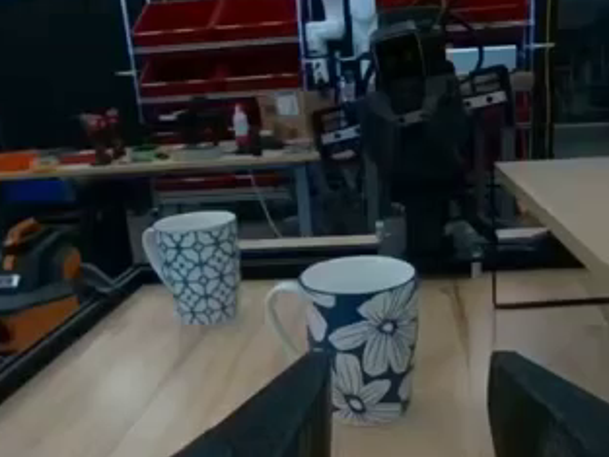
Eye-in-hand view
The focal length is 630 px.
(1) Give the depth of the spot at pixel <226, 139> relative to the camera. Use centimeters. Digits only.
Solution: 331.9
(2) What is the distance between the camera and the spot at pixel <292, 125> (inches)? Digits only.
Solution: 118.4
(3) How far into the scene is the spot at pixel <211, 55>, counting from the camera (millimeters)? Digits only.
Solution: 3900
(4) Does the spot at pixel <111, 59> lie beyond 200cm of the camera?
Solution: yes
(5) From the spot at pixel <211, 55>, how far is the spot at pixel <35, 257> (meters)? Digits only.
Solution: 2.089
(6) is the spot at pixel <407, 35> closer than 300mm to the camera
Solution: no
